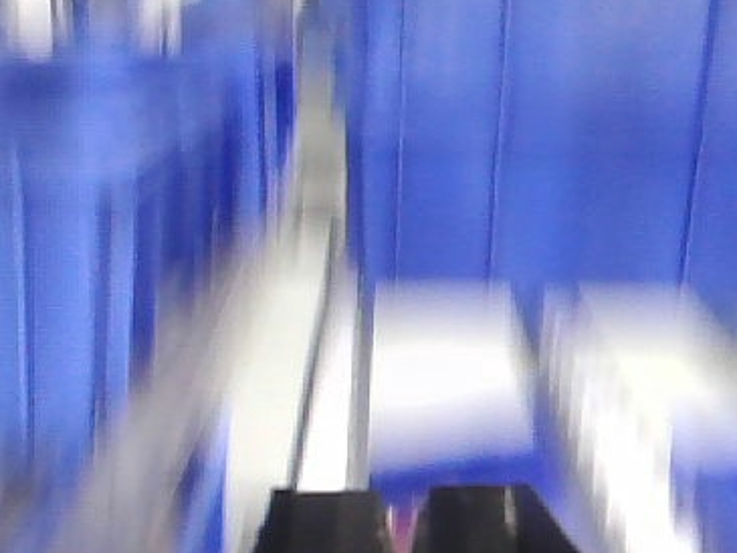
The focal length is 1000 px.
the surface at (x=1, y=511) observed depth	0.461 meters
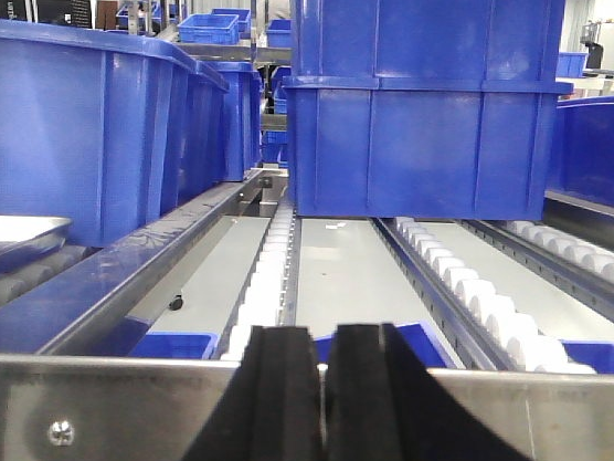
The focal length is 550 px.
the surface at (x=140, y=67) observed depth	0.428 meters
